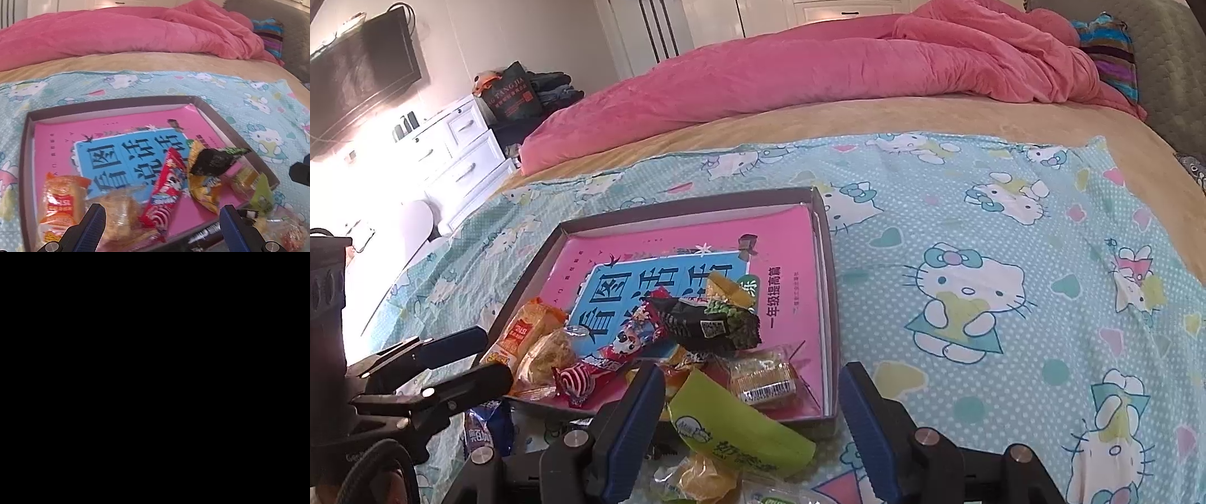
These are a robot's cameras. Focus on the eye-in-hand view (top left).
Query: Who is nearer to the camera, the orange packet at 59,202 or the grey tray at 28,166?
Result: The orange packet.
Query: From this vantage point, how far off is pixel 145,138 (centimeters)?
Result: 28.4 cm.
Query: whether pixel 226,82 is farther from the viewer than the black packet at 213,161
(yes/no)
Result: Yes.
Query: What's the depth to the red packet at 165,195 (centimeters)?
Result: 18.6 cm.
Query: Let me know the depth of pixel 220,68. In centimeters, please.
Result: 67.8 cm.
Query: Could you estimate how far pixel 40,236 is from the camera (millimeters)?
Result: 120 mm.
